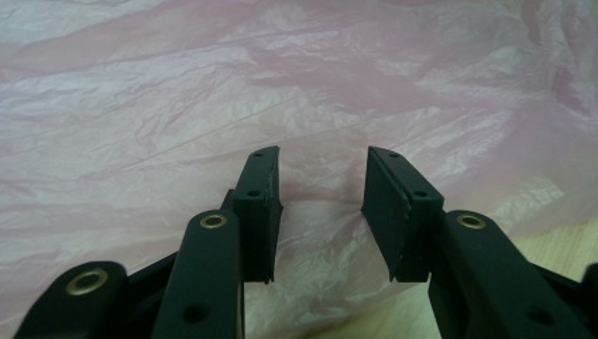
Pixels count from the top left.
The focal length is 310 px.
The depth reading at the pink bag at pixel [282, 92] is 5.3 inches.
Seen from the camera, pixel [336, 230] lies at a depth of 4.0 inches.
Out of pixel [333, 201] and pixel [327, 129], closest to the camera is pixel [333, 201].
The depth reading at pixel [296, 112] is 5.2 inches.
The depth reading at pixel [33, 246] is 4.2 inches.
